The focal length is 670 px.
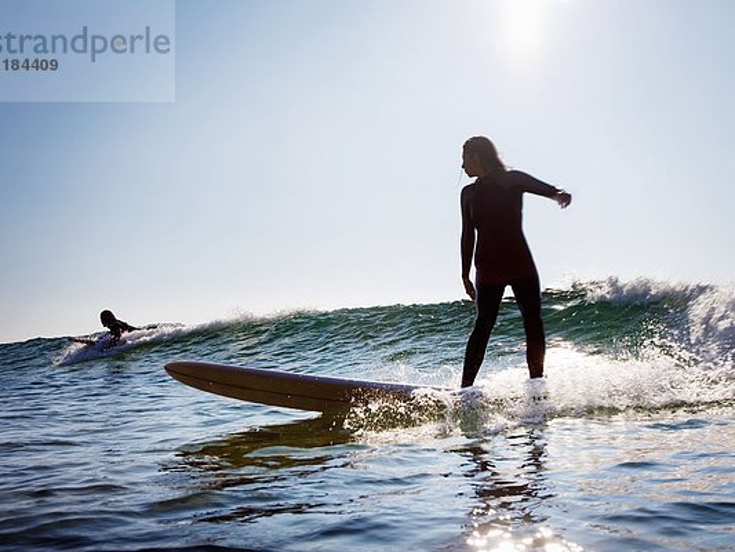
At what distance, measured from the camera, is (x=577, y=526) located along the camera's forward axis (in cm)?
240

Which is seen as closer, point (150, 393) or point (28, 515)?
point (28, 515)

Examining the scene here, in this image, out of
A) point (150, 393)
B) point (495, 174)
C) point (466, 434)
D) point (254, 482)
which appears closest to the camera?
point (254, 482)

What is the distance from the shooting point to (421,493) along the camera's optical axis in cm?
303

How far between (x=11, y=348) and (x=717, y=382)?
26.5 metres

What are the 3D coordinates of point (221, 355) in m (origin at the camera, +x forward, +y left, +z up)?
(15.54, 3.38, -1.84)

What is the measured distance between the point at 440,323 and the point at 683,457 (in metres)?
10.5

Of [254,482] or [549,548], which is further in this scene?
[254,482]

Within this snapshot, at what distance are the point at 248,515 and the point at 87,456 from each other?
224 centimetres

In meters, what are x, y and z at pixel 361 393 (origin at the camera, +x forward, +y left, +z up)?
(5.60, 0.05, -0.99)

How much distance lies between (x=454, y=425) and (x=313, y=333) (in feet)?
36.5

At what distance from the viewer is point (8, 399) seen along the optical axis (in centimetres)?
959

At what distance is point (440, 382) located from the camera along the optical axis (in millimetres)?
8109

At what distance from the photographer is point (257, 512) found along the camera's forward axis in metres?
2.84

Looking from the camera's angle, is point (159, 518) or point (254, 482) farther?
point (254, 482)

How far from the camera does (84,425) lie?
6216 mm

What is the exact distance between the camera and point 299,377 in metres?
5.84

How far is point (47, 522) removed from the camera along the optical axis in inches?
110

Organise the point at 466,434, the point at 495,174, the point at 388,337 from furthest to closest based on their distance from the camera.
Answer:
the point at 388,337, the point at 495,174, the point at 466,434

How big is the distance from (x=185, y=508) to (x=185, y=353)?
14.1 meters

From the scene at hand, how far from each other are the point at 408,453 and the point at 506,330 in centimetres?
854

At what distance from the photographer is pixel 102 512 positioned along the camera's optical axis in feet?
9.65

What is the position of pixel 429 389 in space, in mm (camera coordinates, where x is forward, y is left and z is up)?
(5460, -508, -931)
